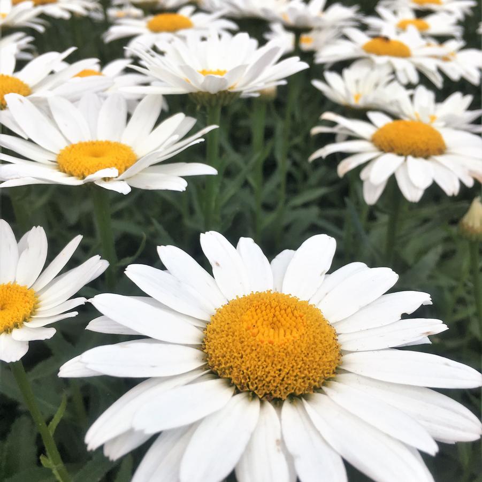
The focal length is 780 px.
<question>how far away is the yellow disc floret at (272, 345) from the camera in this shot
Use centimetres.</question>
<answer>18.3 centimetres or so.</answer>
<question>how far away is the white petal at (147, 319) from the camera in this shot
Use centimetres.</question>
<answer>18.5 centimetres or so.</answer>
<question>how far away is the large daisy in foreground at (274, 369) from the camera in this shot
Use centimetres.</question>
<answer>18.0 centimetres or so.</answer>
<question>how far away is point (7, 326) from the camera in this shot
Use centimetres.</question>
<answer>19.8 centimetres or so.</answer>
